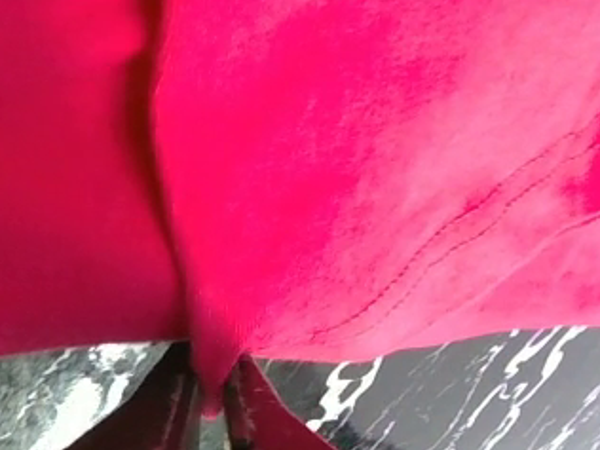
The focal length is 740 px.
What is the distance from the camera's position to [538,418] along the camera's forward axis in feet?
1.36

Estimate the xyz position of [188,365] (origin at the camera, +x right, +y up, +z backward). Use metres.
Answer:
(-0.019, -0.025, -0.127)

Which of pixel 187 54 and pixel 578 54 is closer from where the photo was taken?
pixel 187 54

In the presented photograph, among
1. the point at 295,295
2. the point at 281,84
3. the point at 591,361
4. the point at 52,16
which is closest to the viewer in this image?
the point at 52,16

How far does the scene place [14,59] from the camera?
0.08 metres

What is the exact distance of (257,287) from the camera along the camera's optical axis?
127 mm

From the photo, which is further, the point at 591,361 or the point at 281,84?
the point at 591,361

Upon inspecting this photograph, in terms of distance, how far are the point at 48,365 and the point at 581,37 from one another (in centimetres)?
11.8

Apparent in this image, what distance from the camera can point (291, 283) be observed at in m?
0.13

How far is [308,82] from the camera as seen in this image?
0.11 metres

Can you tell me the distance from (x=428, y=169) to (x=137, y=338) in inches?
2.47

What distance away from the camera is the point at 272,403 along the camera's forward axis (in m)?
0.11

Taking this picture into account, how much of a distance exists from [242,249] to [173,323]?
1.7cm

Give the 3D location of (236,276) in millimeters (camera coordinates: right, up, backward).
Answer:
(-11, -9, -122)

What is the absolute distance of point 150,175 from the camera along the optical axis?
106mm

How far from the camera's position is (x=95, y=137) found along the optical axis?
0.10 meters

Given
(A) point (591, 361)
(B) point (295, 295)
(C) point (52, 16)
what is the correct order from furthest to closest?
1. (A) point (591, 361)
2. (B) point (295, 295)
3. (C) point (52, 16)

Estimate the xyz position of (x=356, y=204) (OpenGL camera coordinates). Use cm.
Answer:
(0.9, 0.3, -13.2)

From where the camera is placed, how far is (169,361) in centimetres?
12.9

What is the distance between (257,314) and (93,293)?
0.111 ft

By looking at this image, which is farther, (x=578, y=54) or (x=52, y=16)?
(x=578, y=54)

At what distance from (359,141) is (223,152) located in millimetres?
26
